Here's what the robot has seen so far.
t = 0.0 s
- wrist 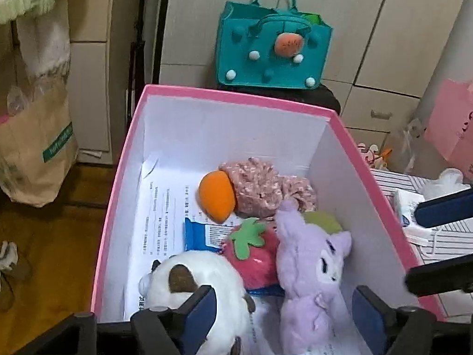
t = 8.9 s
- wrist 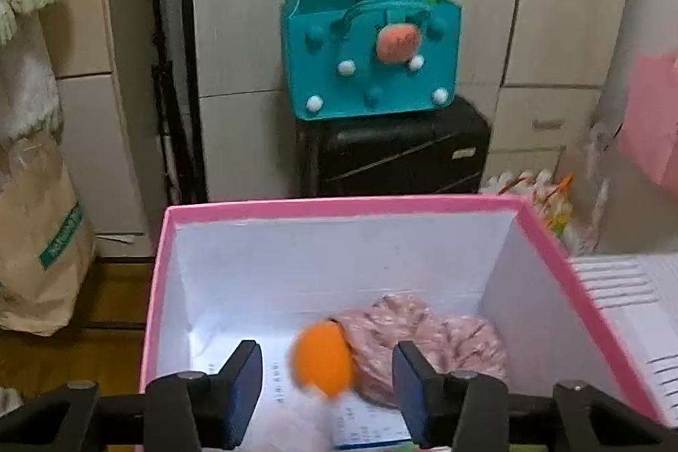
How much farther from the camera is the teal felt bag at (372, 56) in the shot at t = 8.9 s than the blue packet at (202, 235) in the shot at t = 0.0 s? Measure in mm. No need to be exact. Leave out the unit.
475

